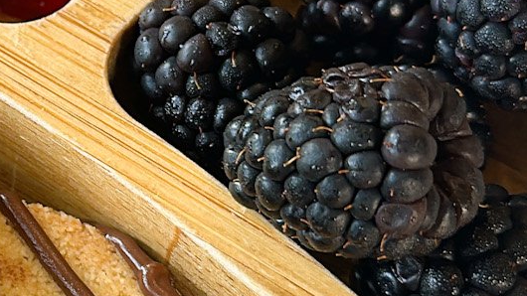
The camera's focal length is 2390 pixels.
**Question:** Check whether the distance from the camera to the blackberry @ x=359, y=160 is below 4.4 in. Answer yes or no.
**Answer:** no

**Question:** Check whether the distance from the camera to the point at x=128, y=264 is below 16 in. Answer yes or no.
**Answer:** yes

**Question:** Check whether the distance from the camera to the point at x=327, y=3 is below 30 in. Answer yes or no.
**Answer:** yes

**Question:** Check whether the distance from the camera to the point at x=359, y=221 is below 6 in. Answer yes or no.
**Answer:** no

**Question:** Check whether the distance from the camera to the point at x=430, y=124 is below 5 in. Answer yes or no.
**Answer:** no

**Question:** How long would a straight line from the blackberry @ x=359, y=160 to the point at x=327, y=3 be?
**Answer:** Straight line: 3.8 cm.

